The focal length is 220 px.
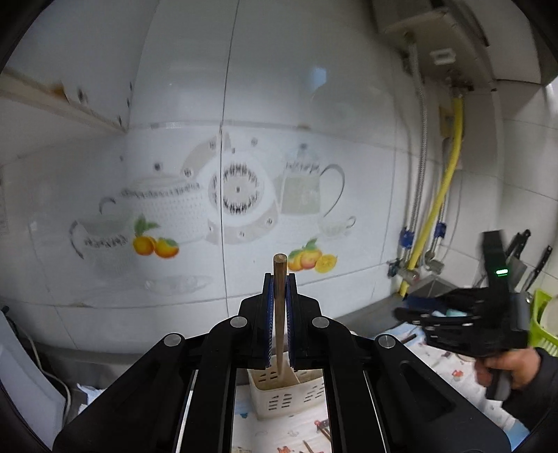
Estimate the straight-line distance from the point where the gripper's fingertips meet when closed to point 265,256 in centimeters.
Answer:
19.0

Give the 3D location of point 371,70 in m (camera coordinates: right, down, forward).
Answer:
(0.173, -0.295, 0.305)

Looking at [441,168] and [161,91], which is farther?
[441,168]

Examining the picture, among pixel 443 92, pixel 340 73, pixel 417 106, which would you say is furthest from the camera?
pixel 443 92

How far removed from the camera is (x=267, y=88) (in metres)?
0.251

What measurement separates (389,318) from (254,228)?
1.505ft

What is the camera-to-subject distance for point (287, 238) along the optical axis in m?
0.324

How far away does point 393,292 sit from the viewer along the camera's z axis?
0.504 meters

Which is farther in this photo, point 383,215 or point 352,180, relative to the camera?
point 383,215

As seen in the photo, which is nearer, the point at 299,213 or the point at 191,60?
the point at 191,60

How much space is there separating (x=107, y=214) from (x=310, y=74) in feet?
1.143

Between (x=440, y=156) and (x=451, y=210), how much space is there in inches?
7.11

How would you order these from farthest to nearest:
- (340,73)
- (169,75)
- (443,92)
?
1. (443,92)
2. (340,73)
3. (169,75)

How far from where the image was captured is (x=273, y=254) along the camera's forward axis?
0.322 metres

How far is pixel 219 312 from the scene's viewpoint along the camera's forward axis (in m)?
0.313

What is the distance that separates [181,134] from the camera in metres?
0.226

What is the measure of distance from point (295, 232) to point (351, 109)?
0.740 ft

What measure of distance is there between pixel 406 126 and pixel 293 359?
481 millimetres

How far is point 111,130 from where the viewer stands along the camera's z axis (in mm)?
181

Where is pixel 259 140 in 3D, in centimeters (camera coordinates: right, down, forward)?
(-2.8, -11.2, 26.8)

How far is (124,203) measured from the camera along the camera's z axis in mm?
218

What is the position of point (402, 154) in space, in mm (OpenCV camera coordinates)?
(254, -148, 383)

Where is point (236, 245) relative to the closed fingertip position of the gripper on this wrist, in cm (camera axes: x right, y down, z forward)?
(-6.1, -0.7, 16.5)

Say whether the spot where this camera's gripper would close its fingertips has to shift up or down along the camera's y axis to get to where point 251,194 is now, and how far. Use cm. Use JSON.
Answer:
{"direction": "up", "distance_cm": 7.5}

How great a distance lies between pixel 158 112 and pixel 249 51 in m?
0.149

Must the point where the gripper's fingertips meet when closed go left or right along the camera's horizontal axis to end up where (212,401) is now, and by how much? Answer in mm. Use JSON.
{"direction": "left", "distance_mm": 18}

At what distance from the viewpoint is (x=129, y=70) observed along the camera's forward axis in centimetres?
15.0
